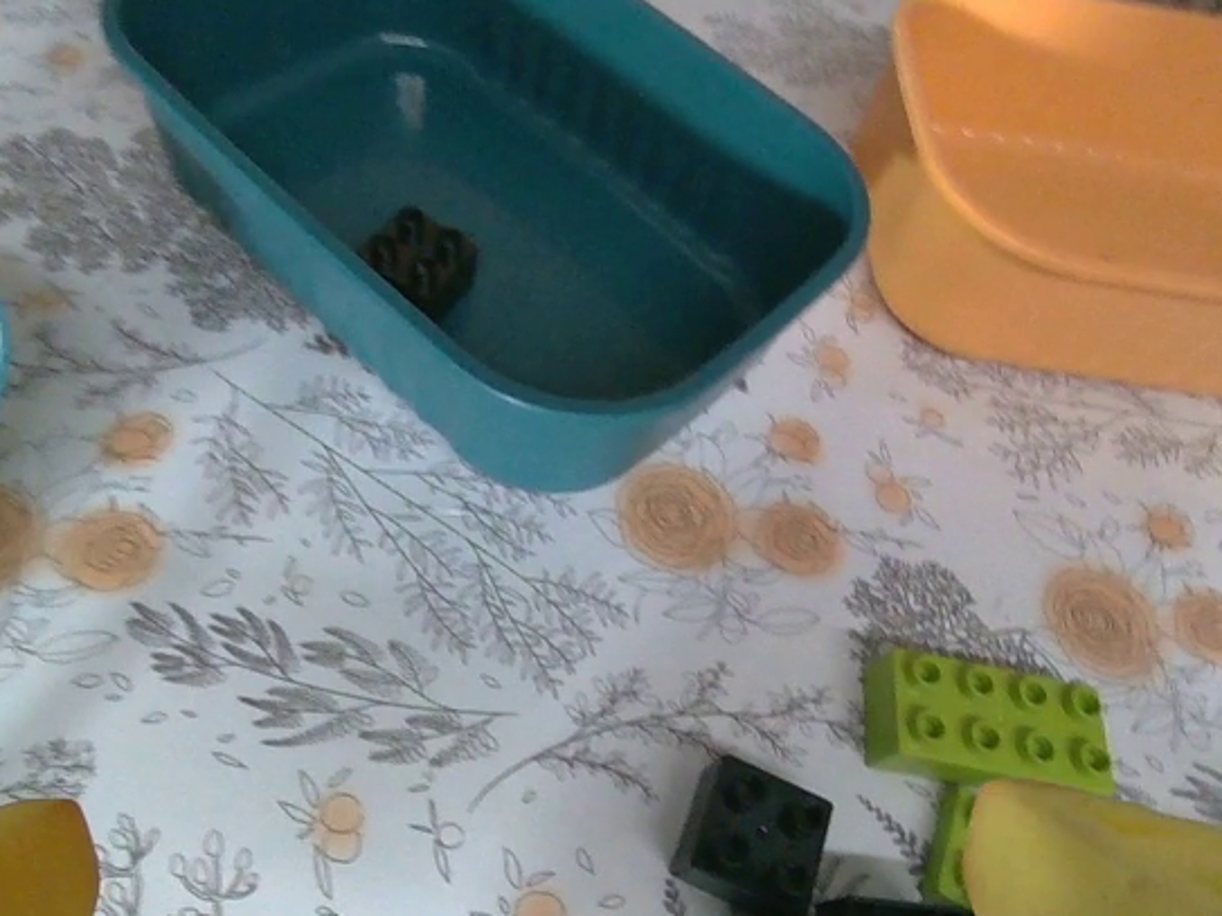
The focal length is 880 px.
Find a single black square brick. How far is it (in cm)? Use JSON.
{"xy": [419, 253], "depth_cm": 29.9}
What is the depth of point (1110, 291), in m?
0.287
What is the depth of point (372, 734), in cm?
24.3
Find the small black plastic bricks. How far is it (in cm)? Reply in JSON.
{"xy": [752, 829], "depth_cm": 22.4}
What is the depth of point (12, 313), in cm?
29.4
